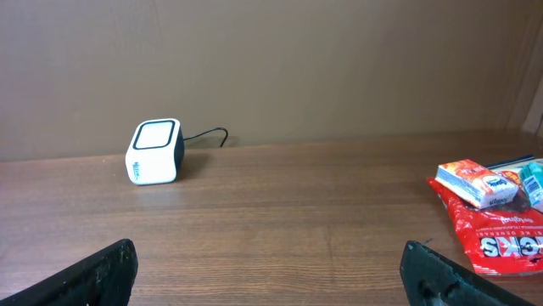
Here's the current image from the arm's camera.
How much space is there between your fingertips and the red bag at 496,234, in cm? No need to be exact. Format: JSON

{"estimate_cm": 33}

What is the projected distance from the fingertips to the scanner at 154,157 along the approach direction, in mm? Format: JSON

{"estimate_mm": 366}

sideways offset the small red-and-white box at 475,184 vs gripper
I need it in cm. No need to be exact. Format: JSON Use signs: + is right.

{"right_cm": 26}

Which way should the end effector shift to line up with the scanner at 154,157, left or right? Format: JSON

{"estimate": "left"}

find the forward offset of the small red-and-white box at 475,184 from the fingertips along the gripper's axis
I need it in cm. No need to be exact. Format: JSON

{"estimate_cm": 22}

